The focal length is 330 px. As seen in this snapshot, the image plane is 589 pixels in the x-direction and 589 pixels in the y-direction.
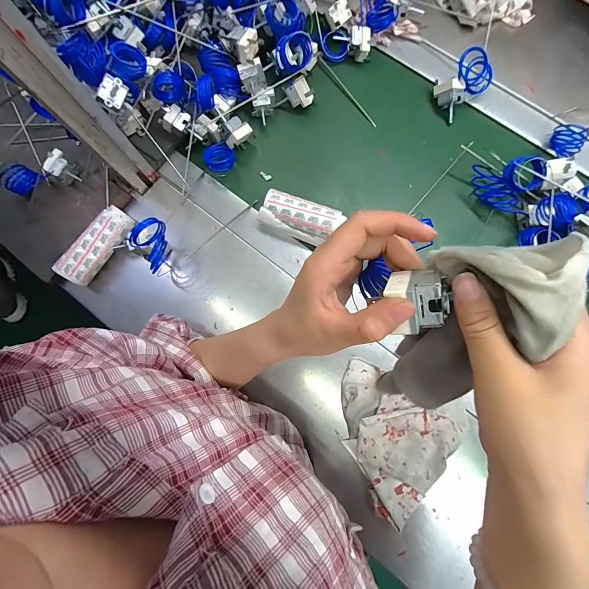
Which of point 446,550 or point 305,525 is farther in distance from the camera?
point 446,550

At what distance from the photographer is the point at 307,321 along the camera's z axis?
0.708 ft

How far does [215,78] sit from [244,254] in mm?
257

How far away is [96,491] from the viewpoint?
6.56 inches

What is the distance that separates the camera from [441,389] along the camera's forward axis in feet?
0.698

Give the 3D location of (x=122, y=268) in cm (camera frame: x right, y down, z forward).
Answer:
(-25.4, -3.8, 48.4)

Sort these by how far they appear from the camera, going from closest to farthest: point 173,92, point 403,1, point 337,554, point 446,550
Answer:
1. point 337,554
2. point 446,550
3. point 173,92
4. point 403,1

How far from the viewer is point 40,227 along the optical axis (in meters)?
0.481

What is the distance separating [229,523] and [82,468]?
95 mm

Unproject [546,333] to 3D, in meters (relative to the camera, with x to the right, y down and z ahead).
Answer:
(0.118, 0.018, 0.154)

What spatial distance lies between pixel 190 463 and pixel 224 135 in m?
0.447

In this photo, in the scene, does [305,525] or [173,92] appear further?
[173,92]

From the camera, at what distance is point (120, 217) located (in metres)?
0.461

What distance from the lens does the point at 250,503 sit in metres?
0.220

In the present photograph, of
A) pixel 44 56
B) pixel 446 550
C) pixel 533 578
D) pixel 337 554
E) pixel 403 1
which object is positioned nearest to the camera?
pixel 533 578

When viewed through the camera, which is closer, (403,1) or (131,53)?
(131,53)

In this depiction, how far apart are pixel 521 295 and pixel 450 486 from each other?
36.8 cm

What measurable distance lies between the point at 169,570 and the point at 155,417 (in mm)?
103

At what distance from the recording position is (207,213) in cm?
49.2

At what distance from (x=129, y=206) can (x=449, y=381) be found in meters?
0.484

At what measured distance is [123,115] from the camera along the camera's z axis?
16.98 inches

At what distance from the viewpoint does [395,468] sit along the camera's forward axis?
40.7 centimetres

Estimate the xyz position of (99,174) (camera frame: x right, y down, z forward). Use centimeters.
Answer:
(-29.5, -18.1, 49.5)
